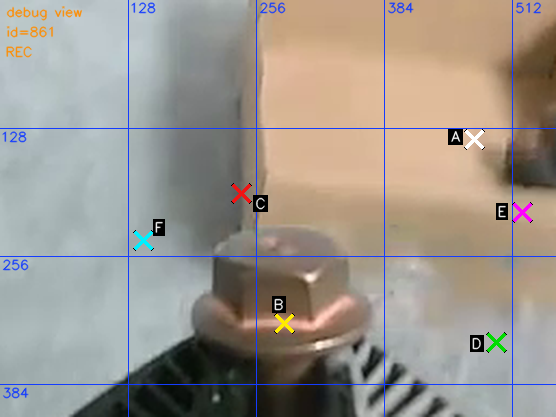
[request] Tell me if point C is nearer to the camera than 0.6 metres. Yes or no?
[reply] Yes.
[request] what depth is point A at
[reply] 0.415 metres.
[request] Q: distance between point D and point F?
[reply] 0.130 metres.
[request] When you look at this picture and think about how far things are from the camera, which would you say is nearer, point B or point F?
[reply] Point B.
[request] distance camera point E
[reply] 0.314 metres.
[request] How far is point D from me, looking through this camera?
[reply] 0.338 metres.
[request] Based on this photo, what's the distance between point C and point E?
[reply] 0.112 metres.
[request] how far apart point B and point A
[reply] 0.316 metres.
